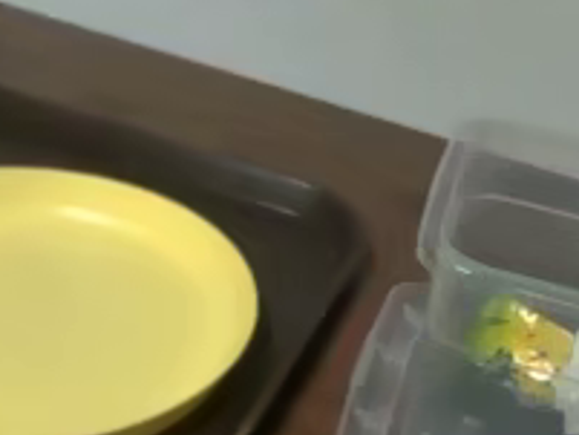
* **nearer to lens (the spot at (352,79) / the spot at (488,257)):** the spot at (488,257)
* **depth at the spot at (494,7):** 58 centimetres
* **sensor-to-spot at (229,70) distance:** 66 centimetres
* **farther target (the spot at (131,82), the spot at (240,364)):** the spot at (131,82)
